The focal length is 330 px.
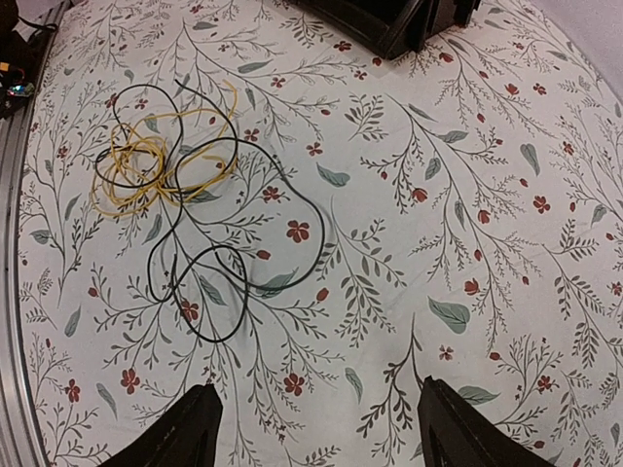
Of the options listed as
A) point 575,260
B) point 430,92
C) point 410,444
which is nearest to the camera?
point 410,444

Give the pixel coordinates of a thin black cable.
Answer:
[209,263]

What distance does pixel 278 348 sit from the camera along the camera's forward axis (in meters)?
0.207

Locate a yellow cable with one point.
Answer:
(156, 161)

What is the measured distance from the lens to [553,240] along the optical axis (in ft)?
0.717

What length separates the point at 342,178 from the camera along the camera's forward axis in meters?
0.245

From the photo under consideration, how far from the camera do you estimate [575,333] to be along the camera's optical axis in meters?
0.193

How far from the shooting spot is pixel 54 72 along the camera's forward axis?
1.082 ft

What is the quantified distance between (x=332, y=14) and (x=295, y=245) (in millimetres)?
221

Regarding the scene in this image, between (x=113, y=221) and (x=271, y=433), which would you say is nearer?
(x=271, y=433)

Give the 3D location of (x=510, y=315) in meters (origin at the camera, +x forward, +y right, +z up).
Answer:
(0.204, 0.141, -0.060)

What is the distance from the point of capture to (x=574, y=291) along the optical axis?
0.204 metres

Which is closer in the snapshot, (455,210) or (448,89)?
(455,210)

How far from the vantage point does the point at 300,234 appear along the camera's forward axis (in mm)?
232

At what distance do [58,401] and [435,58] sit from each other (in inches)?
18.39

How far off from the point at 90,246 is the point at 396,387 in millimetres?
263

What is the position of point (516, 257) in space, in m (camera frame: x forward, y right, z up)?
(0.217, 0.153, -0.020)

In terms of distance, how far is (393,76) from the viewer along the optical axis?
278 millimetres
